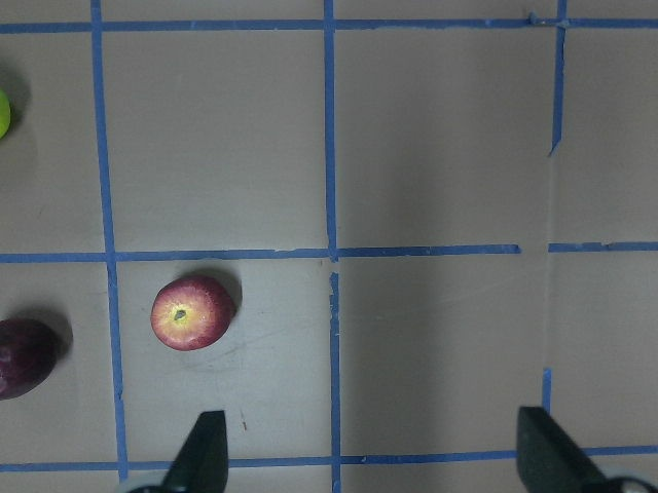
Operator: Width of the red apple near (192, 311) please. Use centimetres.
Robot: 7.9 cm
Operator: I want to know how far the maroon apple near (23, 355) is from the camera. Use centimetres.
Robot: 46.0 cm
